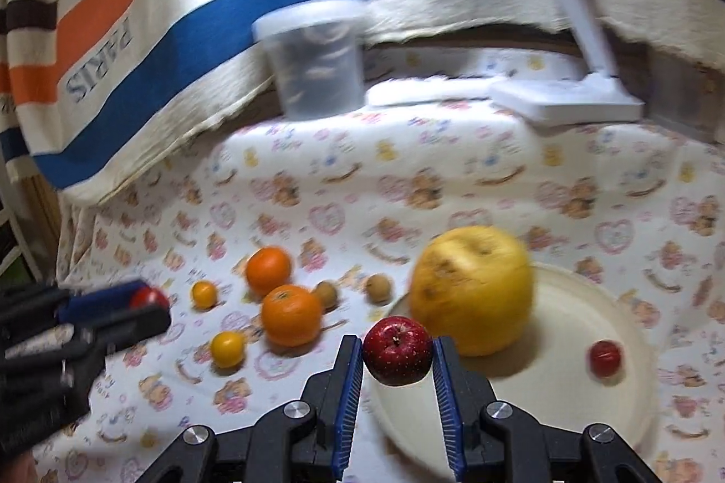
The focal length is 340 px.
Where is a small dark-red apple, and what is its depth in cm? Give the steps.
Location: (398, 350)
Edge pixels: (397, 315), (397, 386)
Size in the image = 386 - 315 = 71 px
True size ≈ 2.5 cm
Depth = focal length * true size / size in the image = 340 * 2.5 / 71 = 12.0 cm
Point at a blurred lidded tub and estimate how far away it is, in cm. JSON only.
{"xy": [315, 56], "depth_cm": 24.5}
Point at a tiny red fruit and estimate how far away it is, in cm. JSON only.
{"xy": [606, 356], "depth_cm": 18.8}
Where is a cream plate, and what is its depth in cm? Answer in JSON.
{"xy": [575, 383], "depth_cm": 19.6}
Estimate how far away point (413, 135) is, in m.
0.253
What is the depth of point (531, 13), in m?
0.260
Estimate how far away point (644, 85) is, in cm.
22.8
